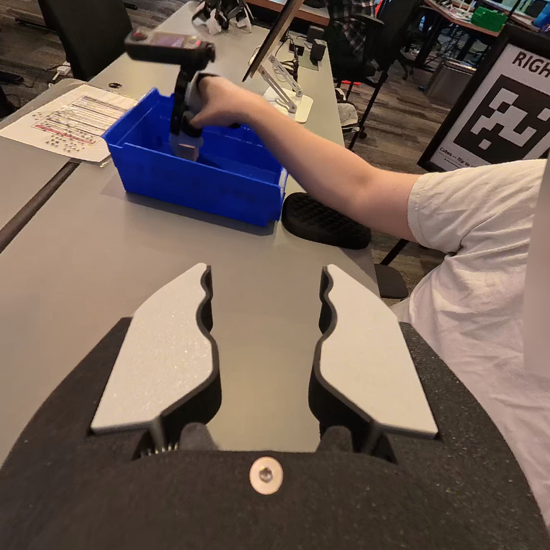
Pixel (178,21) and pixel (387,84): which is further from the camera? pixel (387,84)
Work out how far pixel (204,388) is from the camera's viewpoint. I need it in cm. 6.8
Pixel (178,21) to pixel (360,149), how far (cm)? 163.5
How far is pixel (357,268) from where the picture was taken (cm)? 51.6
Depth ordering question: pixel (277,28) in front of pixel (333,357) relative to the camera? no
what depth is pixel (360,149) at
I need it in cm. 239.5
